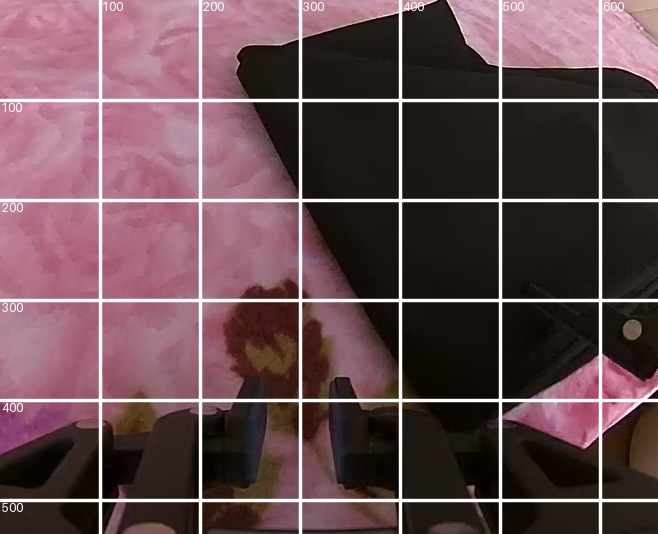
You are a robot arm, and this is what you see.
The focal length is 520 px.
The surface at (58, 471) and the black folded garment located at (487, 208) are 0.24 meters apart.
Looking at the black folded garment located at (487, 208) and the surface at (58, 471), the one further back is the black folded garment located at (487, 208).
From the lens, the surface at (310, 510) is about 0.17 meters away.
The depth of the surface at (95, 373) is 0.17 meters.
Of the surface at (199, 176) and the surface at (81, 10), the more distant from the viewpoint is the surface at (81, 10).
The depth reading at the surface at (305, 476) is 0.17 meters.
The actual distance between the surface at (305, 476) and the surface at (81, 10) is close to 0.32 meters.
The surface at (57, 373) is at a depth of 0.16 meters.
